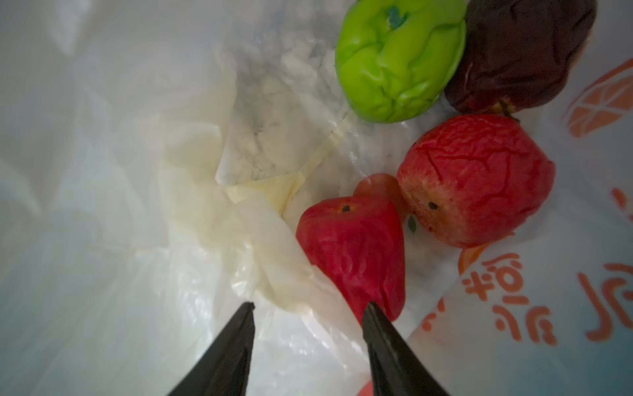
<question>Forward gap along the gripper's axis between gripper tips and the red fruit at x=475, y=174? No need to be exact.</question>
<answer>4 cm</answer>
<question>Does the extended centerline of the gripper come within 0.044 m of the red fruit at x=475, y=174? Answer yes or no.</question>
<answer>no</answer>
